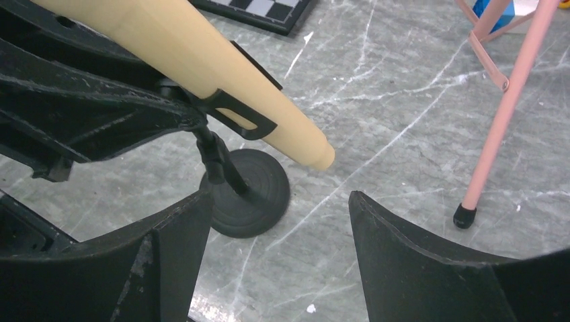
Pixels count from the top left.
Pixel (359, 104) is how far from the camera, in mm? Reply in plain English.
The estimated depth of pixel (359, 104) from the camera is 406mm.

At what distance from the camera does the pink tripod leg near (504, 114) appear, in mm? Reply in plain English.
Relative to the camera, the pink tripod leg near (504, 114) sits at a depth of 270mm.

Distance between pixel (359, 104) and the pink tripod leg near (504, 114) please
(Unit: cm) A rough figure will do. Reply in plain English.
Going straight from pixel (359, 104) to the pink tripod leg near (504, 114) covers 17cm.

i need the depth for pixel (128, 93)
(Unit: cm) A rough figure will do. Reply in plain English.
The z-distance from the camera to pixel (128, 93) is 16cm.

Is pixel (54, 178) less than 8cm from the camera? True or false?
False.

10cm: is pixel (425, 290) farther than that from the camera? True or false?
False.

